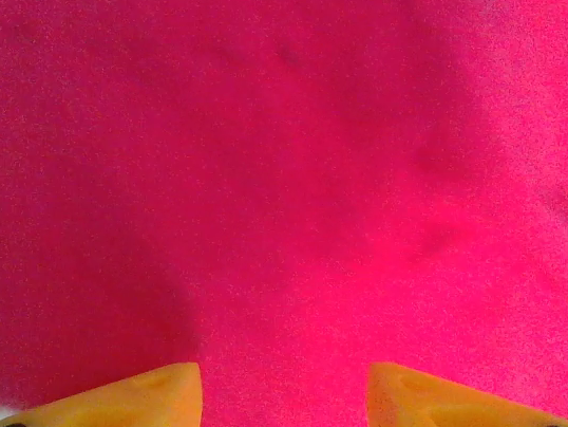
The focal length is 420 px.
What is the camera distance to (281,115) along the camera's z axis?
90 mm

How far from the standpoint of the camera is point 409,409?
68mm

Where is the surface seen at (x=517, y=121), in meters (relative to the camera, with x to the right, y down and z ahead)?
(0.064, -0.025, 0.115)

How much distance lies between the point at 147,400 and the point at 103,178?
4.2cm

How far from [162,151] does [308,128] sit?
32mm

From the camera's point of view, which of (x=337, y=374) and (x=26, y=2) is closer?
(x=26, y=2)

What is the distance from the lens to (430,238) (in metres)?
0.117

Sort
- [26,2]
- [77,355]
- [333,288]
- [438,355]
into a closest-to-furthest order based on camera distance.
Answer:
[26,2] → [77,355] → [333,288] → [438,355]

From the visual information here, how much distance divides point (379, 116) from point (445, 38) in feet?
0.076

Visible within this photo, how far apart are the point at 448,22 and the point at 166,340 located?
9.9 centimetres

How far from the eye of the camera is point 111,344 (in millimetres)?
92

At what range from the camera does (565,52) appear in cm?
11.3

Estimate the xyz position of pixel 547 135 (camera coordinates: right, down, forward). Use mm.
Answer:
(77, -23, 122)

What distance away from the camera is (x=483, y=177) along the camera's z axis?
0.114 m

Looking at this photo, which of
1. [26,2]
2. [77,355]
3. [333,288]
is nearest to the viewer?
[26,2]

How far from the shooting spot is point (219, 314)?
0.100m

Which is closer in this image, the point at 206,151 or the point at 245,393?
the point at 206,151

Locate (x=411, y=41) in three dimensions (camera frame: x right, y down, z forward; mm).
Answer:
(29, -39, 95)

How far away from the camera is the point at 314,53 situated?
88mm

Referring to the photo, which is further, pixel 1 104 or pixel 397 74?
pixel 397 74

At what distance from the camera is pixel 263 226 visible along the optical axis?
0.097 meters

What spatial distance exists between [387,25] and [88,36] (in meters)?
0.061
